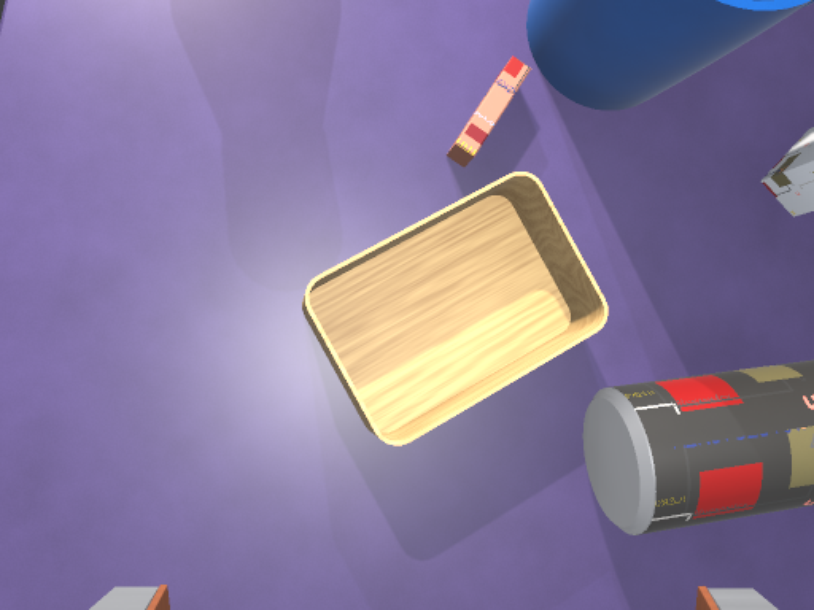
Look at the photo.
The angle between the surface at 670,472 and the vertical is 86 degrees.
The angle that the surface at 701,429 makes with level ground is 23 degrees.
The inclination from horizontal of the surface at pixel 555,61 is 86 degrees.
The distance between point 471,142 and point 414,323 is 9.0 centimeters.
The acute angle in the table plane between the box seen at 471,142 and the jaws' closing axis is 57 degrees.
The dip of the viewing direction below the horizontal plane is 80 degrees.
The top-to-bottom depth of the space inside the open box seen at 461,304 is 4.0 centimeters.
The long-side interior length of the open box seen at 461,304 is 11.5 centimeters.
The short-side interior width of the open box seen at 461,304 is 7.7 centimeters.
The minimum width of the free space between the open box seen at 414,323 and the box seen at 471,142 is 1.6 centimeters.
